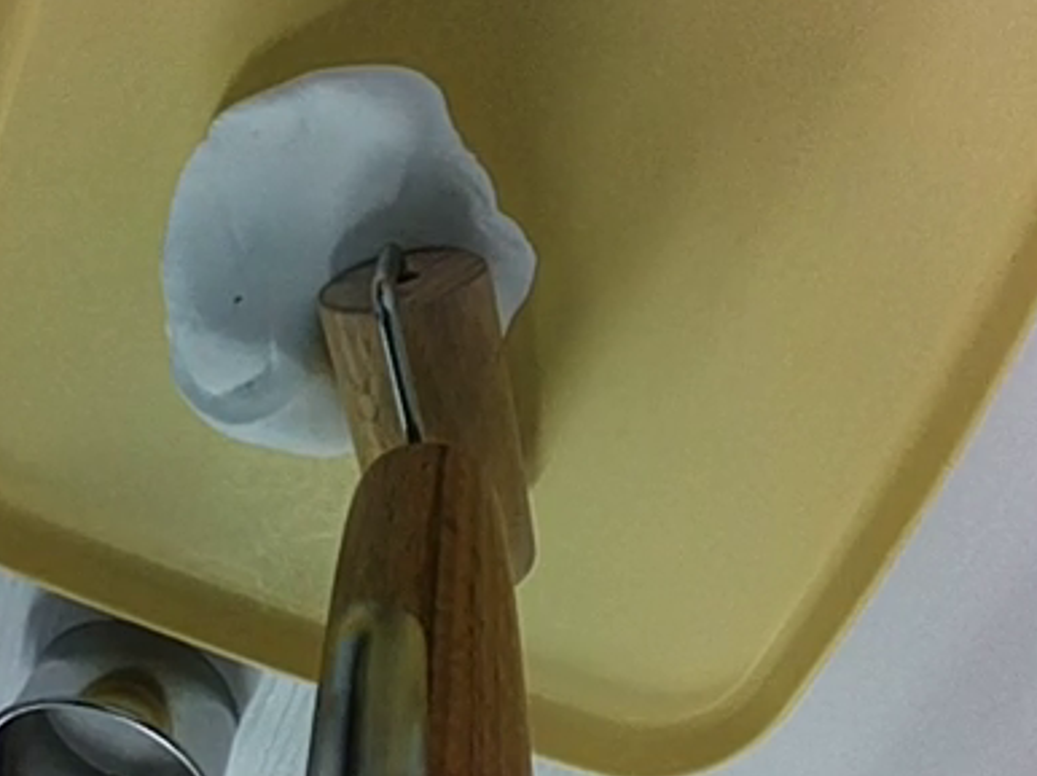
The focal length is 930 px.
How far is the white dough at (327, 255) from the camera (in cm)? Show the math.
Actual size ≈ 6.4 cm
Opposite edges: (170, 347), (482, 166)
Size in pixels = √((482 - 170)² + (347 - 166)²) = 361 px
Distance from the camera = focal length · actual size / size in pixels = 930 · 6.4 / 361 = 16.5 cm
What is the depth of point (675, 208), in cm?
17.0
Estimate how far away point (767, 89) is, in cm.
15.8
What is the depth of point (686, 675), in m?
0.216
